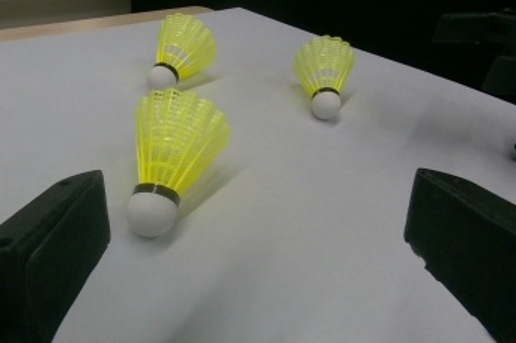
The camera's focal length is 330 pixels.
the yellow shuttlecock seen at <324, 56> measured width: 5.5 centimeters
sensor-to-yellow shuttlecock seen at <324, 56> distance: 32.4 centimeters
